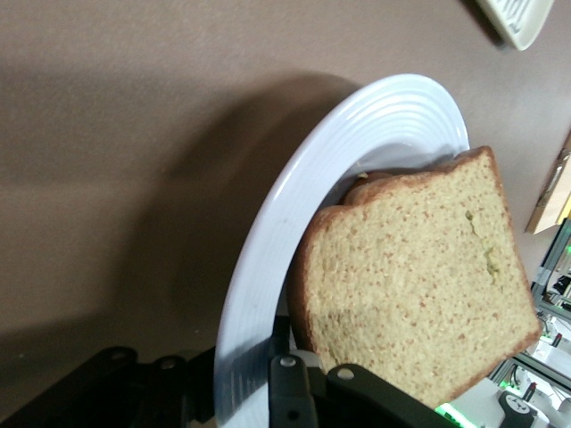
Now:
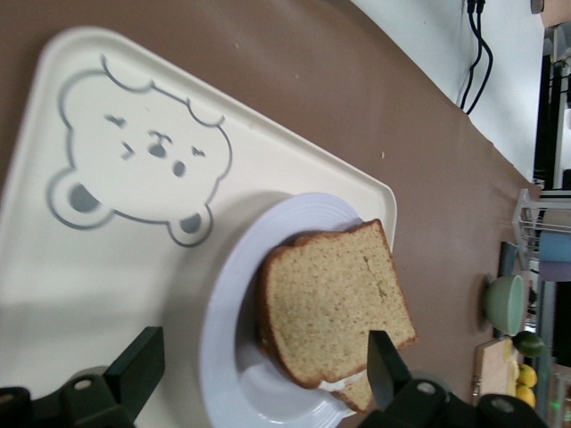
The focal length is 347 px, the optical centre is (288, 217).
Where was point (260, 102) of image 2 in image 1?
out of view
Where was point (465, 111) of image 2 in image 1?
out of view
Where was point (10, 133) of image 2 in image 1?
out of view
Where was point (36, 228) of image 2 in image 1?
out of view
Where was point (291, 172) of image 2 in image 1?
out of view
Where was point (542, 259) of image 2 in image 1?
out of view
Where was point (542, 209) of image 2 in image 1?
out of view
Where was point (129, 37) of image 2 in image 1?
out of view
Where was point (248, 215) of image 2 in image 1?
out of view
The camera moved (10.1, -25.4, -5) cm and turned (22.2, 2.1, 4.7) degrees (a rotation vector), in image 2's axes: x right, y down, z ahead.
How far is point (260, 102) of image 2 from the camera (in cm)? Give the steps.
Same point in image 1: out of view, so can't triangulate
Depth ≈ 28.6 cm
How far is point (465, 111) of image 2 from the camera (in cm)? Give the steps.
Same point in image 1: out of view, so can't triangulate
Depth ≈ 64.3 cm
